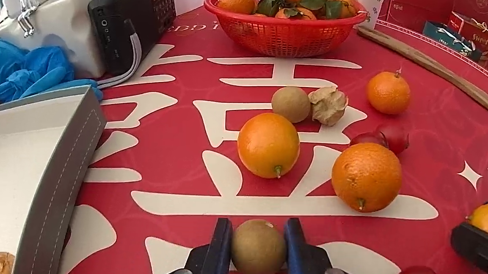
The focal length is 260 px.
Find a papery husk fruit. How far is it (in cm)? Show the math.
Pixel: (329, 105)
Endpoints: (326, 87), (332, 125)
Size in pixels = √((332 - 326)² + (125 - 87)²) = 38 px
True size ≈ 2.6 cm
Distance = focal length · true size / size in pixels = 260 · 2.6 / 38 = 17.8 cm
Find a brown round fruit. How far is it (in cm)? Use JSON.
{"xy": [258, 248], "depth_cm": 9.9}
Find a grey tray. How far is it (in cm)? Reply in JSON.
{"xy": [52, 169], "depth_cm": 10.9}
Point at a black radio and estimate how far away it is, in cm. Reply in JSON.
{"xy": [132, 17], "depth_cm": 20.1}
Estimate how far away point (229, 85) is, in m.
0.212
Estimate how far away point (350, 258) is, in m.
0.120
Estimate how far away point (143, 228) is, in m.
0.131
